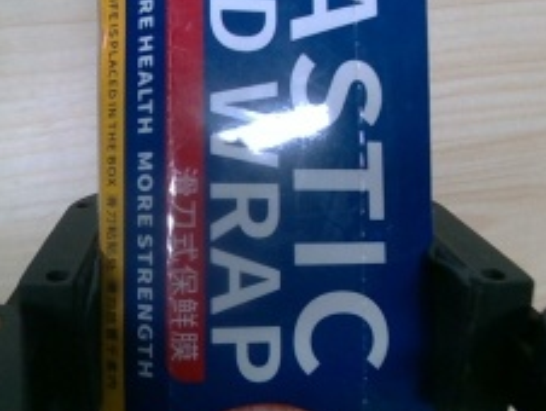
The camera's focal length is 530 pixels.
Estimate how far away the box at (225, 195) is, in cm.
8.1
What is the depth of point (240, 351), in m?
0.074
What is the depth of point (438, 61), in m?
0.207
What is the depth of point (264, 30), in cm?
7.9
